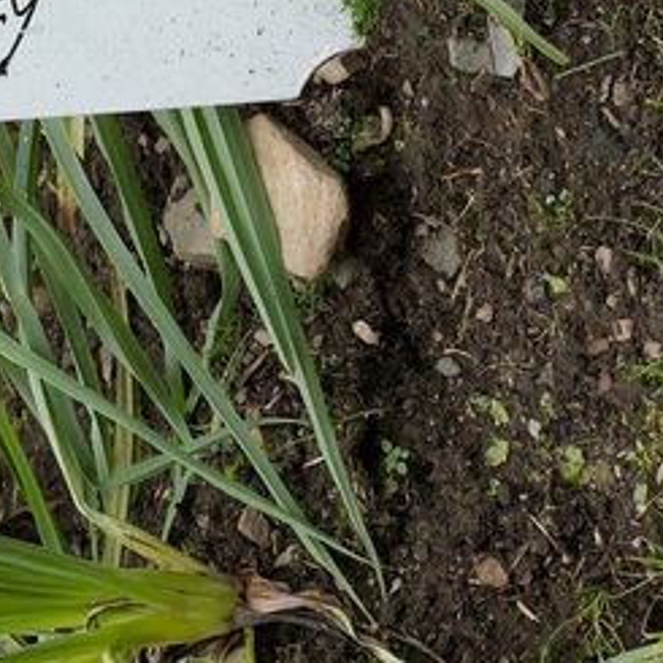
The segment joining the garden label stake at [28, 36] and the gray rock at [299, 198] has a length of 11.0 cm.
